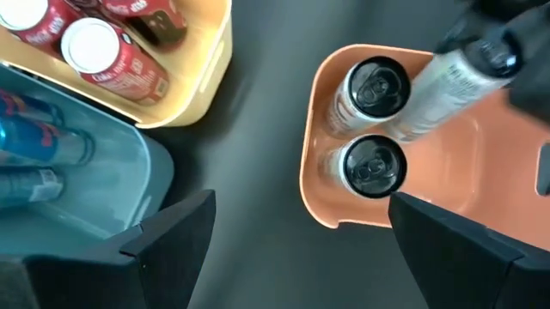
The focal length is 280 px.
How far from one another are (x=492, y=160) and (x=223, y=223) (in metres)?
0.375

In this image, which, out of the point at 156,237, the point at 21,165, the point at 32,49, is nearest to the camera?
the point at 156,237

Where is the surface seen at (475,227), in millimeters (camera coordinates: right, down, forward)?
(54, 19, 75)

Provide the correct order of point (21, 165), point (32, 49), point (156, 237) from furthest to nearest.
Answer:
point (32, 49)
point (21, 165)
point (156, 237)

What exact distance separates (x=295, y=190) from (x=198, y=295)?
7.85 inches

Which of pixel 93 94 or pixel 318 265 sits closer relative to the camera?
pixel 93 94

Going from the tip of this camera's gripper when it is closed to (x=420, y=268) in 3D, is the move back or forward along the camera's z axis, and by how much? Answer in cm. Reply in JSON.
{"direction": "back", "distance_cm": 2.3}

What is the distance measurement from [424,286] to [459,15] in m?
0.457

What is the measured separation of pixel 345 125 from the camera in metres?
0.288

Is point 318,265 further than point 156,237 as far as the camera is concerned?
Yes

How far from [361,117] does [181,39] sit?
0.921 ft

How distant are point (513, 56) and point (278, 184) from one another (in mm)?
279

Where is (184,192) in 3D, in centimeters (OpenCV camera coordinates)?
(-13.1, 5.0, 39.0)

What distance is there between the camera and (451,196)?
1.269 feet

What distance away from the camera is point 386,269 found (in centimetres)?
38.9

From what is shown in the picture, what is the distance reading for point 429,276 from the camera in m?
0.083

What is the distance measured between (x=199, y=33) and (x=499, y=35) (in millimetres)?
345

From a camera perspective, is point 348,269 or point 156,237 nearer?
point 156,237

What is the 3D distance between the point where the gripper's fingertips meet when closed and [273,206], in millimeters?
286

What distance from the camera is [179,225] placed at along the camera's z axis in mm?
76

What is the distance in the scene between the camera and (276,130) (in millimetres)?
394

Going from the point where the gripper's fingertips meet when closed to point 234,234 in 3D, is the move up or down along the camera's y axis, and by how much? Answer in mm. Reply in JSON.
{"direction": "down", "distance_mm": 89}

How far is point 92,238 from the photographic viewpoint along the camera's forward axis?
14.80 inches

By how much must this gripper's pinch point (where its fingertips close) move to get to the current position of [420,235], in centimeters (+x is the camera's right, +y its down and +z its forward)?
(3.5, 0.6, -2.3)

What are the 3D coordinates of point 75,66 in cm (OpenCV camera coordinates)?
(-19.8, -8.9, 26.9)

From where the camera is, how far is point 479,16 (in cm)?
18.9

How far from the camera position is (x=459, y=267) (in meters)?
0.071
